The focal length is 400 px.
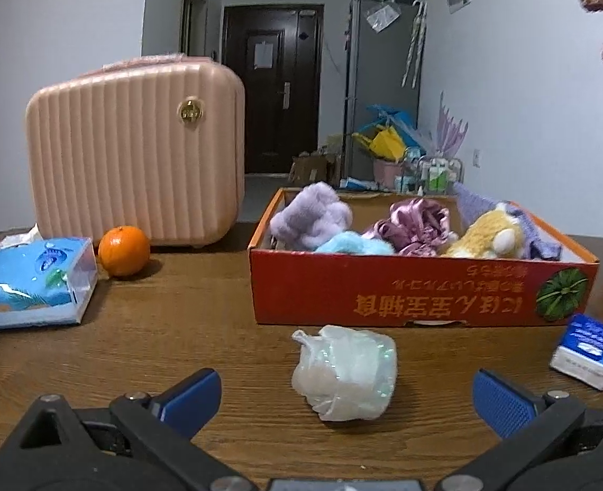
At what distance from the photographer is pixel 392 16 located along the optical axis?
2.57 metres

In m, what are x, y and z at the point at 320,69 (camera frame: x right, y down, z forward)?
(0.183, -2.087, 4.366)

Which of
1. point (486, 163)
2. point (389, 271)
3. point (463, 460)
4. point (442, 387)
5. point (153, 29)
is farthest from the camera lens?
point (153, 29)

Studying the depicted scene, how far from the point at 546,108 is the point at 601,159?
14.35 inches

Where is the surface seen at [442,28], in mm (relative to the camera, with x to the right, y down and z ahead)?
(862, -1429, 2175)

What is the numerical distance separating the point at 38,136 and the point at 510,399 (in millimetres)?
564

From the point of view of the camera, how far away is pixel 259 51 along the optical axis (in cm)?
429.0

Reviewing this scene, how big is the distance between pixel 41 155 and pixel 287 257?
1.269ft

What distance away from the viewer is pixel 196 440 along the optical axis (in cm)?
21.4

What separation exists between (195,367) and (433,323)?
20.3 cm

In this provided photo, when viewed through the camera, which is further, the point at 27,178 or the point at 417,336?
the point at 27,178

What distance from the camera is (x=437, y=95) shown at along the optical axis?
7.697 ft

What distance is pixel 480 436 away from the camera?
210 millimetres

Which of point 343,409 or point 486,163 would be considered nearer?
point 343,409

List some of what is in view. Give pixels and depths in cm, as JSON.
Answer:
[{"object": "blue tissue packet", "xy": [30, 286], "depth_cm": 30.6}, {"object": "pink ribbed case", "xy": [136, 153], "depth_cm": 44.5}, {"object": "desk", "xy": [181, 339], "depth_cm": 31.7}, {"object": "orange-red cardboard box", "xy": [419, 286], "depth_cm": 31.3}, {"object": "crumpled translucent plastic bag", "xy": [345, 378], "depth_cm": 20.1}, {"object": "purple knitted cloth", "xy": [536, 238], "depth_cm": 33.9}]

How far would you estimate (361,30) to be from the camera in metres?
2.63

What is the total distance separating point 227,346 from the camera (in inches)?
12.16

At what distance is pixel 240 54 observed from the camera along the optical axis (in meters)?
4.30
